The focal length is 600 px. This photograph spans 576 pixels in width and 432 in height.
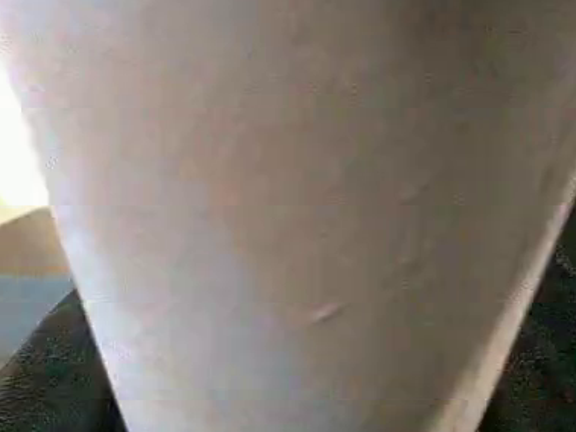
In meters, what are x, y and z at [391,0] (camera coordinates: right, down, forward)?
(0.006, -0.014, 0.040)

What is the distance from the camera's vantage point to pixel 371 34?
41 millimetres

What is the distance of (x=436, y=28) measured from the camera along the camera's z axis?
4.1 centimetres

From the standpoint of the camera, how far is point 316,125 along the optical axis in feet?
0.144

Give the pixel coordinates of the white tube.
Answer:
(332, 195)

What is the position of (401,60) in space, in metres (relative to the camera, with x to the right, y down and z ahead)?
(0.008, -0.010, 0.042)

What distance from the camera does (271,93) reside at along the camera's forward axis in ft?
0.141

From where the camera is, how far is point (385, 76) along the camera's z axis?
0.042 m

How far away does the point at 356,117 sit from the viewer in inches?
1.71

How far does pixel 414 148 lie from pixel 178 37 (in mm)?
18

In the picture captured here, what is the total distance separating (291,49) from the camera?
0.136 feet

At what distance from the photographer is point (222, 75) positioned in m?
0.043
